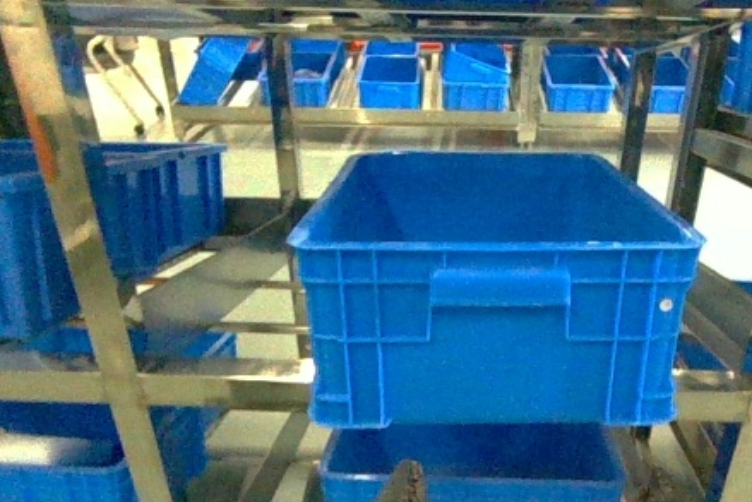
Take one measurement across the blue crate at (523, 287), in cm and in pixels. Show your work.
Real span ≈ 29.7 cm
Edges: (308, 291), (688, 285)
Apparent span = sqrt((688 - 308)^2 + (291 - 285)^2) = 380 px
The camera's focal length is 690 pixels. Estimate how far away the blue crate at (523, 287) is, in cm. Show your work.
Distance = focal length * real span / apparent span = 690 * 29.7 / 380 = 53.9 cm
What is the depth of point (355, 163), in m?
0.838
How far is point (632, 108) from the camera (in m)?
1.220
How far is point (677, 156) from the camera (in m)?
1.219
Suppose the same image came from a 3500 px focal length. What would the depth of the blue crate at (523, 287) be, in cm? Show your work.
Distance = focal length * real span / apparent span = 3500 * 29.7 / 380 = 273.6 cm
